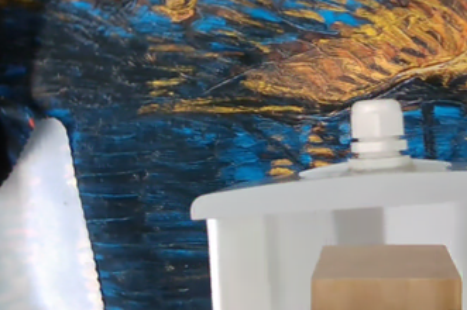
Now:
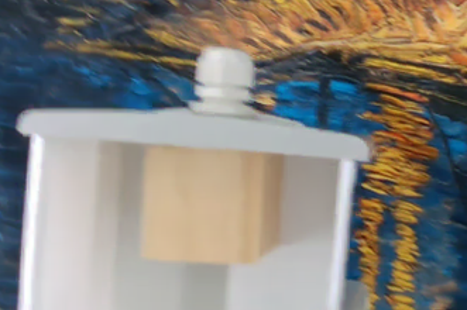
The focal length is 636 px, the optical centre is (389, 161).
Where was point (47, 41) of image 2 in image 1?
[141, 106]
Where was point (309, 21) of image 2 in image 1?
[404, 50]
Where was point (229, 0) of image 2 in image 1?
[320, 40]
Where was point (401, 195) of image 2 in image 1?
out of view
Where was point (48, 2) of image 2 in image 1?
[136, 65]
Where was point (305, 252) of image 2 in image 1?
[462, 286]
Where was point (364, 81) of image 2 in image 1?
out of view
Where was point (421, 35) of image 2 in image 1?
out of view
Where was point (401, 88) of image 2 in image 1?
out of view
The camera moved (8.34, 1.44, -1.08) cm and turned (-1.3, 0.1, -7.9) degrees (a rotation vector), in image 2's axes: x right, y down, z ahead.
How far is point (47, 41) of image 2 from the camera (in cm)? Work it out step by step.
Match in image 1: (141, 106)
Lens distortion: small
Corrected for the turn = (141, 106) rotated by (1.3, -0.1, 7.9) degrees = (150, 58)
Parallax in x = 150 - 47 = 103 px
Pixels from centre = 150 - 389 = -239 px
Depth = (focal length × move right - pixels from centre × move ahead) / parallax = (636 × 8.34 - (-239) × (-1.08)) / 103 = (5304.24 - 258.12) / 103 = 5046.12 / 103 = 49.0 cm
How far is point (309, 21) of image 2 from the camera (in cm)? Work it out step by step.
Match in image 1: (404, 50)
Lens distortion: small
Corrected for the turn = (404, 50) rotated by (1.3, -0.1, 7.9) degrees = (419, 38)
Parallax in x = 419 - 309 = 110 px
Pixels from centre = 419 - 389 = 30 px
Depth = (focal length × move right - pixels from centre × move ahead) / parallax = (636 × 8.34 - 30 × (-1.08)) / 110 = (5304.24 - (-32.4)) / 110 = 5336.64 / 110 = 48.5 cm
